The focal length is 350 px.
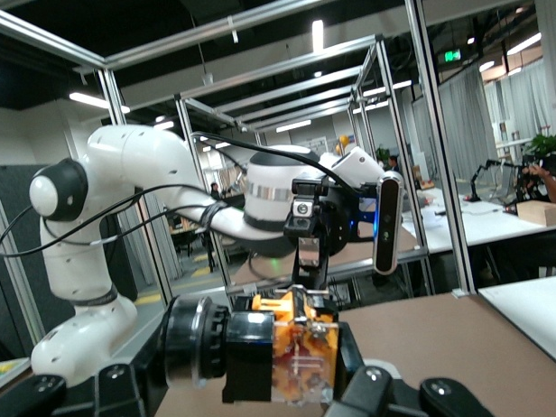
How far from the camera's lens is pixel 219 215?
1.686 ft

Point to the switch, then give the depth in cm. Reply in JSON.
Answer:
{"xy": [283, 353], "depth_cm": 12.6}

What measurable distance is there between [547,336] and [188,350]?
3.765ft

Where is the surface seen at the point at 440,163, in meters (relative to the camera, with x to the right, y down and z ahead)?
(0.581, -0.160, 1.244)

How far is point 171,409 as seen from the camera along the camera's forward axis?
1001 millimetres

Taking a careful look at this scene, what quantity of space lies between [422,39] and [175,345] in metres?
1.331

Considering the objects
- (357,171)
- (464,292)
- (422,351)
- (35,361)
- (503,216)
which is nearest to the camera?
(357,171)

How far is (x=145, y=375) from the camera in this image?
0.118 meters

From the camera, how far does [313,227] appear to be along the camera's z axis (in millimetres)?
355

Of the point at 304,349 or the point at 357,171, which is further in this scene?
the point at 357,171

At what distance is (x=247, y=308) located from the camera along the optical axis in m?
0.134

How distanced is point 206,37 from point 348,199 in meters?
1.106

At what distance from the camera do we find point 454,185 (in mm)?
1251

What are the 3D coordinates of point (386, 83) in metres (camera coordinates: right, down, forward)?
(0.576, -0.661, 1.841)

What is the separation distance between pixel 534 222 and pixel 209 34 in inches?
80.16

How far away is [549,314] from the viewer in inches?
40.45

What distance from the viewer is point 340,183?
360 mm

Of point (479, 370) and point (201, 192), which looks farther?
point (479, 370)
